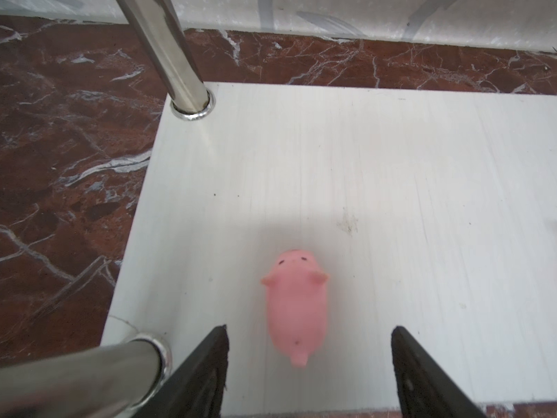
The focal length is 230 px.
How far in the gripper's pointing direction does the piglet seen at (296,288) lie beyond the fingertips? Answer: 1.9 centimeters
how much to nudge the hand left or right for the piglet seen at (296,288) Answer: 0.6 centimeters left
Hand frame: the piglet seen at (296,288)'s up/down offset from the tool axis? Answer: 0.9 centimeters up
